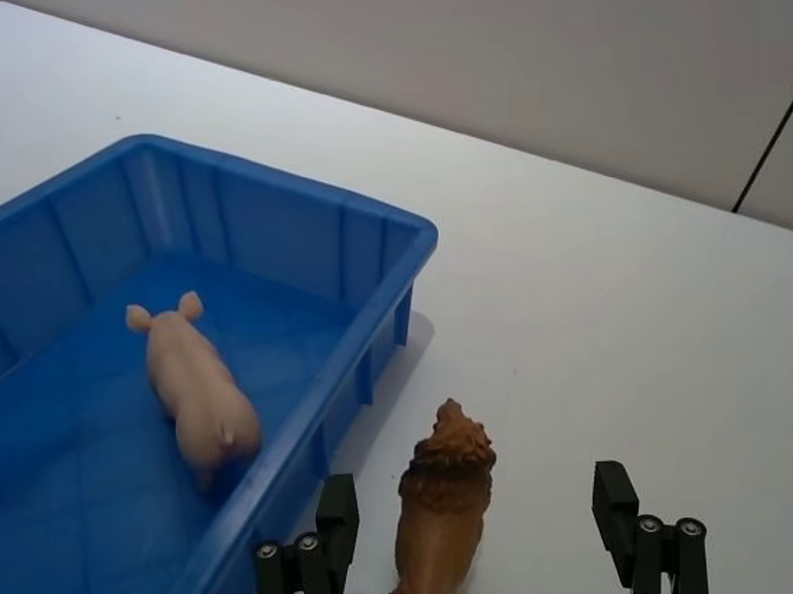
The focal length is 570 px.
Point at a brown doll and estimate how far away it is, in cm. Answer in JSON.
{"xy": [444, 513], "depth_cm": 19.7}
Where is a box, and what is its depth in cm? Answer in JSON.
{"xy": [290, 195], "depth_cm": 29.5}
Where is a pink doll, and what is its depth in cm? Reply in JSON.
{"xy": [195, 389], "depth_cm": 21.9}
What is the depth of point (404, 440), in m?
0.282
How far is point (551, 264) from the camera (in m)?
0.402
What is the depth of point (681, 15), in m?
0.421
